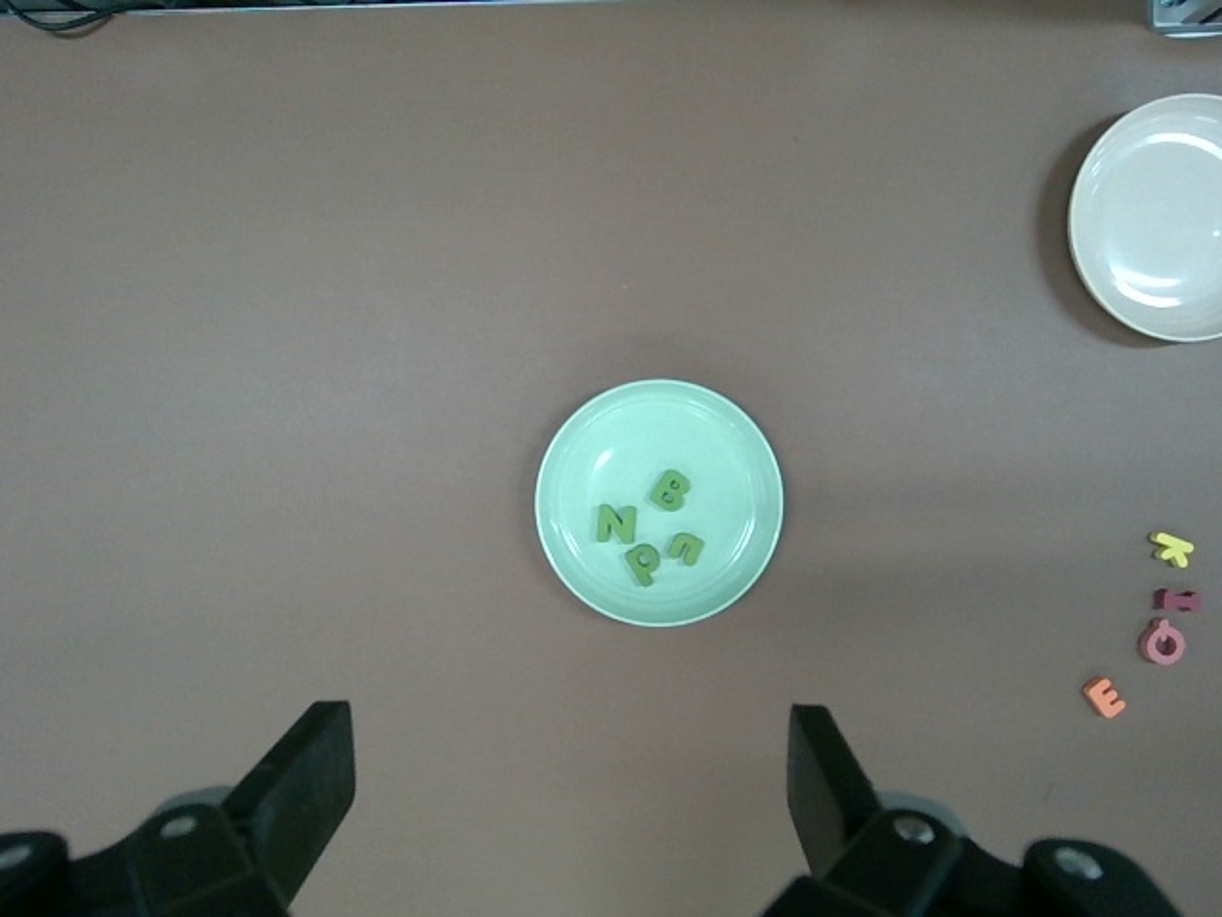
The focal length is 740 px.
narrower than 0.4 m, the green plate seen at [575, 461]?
Yes.
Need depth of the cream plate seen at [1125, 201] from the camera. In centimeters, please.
61.5 cm.
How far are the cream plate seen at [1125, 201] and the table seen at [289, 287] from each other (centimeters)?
70.1 cm.
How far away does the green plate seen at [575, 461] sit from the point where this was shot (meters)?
0.611 m.
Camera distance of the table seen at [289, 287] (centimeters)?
60.9 cm.
